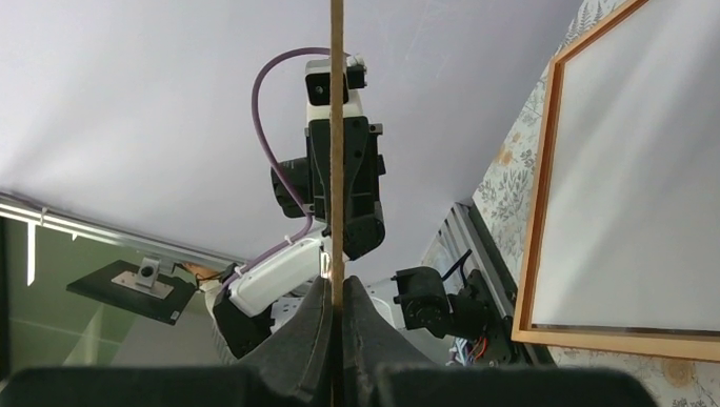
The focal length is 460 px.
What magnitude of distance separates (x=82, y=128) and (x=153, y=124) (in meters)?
0.14

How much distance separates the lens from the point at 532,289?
612mm

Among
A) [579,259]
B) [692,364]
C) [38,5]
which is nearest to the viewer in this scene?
[692,364]

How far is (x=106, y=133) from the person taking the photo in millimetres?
856

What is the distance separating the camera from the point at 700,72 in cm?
47.4

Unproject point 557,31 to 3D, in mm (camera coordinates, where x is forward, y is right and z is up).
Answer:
(793, 333, 291)

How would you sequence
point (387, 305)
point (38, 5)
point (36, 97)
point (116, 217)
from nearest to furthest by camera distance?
1. point (387, 305)
2. point (38, 5)
3. point (36, 97)
4. point (116, 217)

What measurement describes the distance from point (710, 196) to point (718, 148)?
0.04 metres

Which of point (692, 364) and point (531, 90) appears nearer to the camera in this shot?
point (692, 364)

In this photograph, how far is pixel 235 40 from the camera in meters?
0.78

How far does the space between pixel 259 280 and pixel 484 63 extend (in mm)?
537

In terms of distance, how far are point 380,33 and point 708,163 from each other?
1.709ft

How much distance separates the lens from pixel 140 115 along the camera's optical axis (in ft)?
2.76

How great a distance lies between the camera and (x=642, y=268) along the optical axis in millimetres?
463

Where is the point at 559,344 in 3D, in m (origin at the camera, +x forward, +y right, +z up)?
(0.517, 0.226, -0.161)

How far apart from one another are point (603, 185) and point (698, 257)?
159 millimetres

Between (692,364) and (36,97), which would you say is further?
(36,97)

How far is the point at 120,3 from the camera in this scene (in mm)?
748

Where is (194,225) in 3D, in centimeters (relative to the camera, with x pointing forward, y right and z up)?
(95.8, -35.6, -4.8)

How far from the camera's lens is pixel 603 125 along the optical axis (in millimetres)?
589

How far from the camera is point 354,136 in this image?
446 mm

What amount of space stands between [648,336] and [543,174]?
292 millimetres

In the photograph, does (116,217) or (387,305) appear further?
(116,217)
